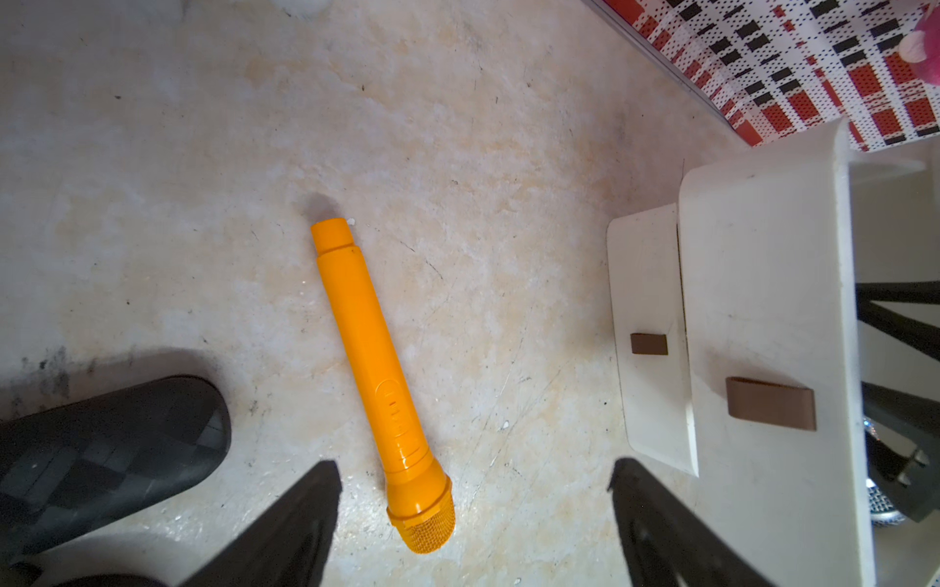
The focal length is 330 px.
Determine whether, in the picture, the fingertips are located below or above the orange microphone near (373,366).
Below.
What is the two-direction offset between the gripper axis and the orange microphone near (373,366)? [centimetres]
7.1 cm left, 6.0 cm down.
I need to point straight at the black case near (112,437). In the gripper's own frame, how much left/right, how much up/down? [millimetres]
181 mm left, 48 mm down.
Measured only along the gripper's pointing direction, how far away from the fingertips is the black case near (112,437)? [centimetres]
5.4 cm.
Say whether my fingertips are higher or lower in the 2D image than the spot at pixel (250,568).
Higher.
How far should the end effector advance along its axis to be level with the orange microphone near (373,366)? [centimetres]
12.0 cm.
